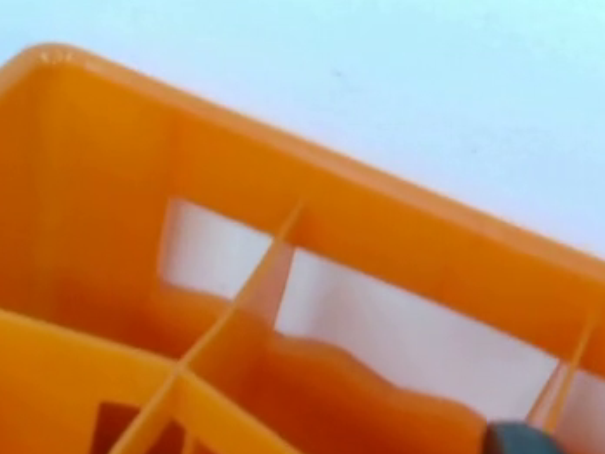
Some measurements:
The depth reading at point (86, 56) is 23.0 cm.
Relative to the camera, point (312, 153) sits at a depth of 22.4 cm.
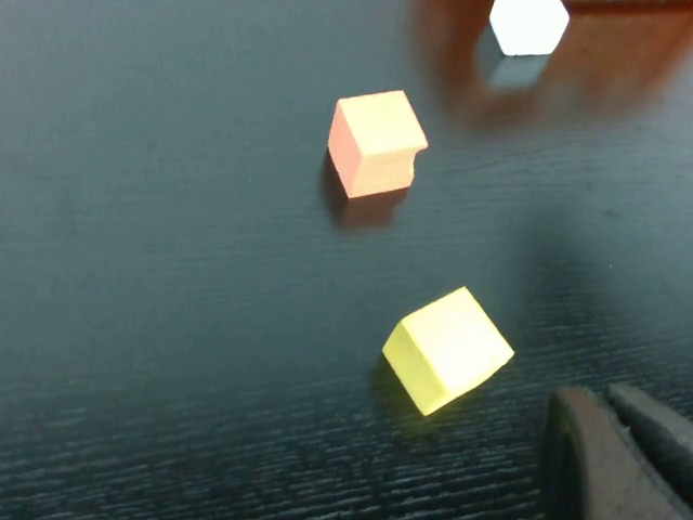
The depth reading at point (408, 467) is 28.3 cm.
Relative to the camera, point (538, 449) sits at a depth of 29.7 cm.
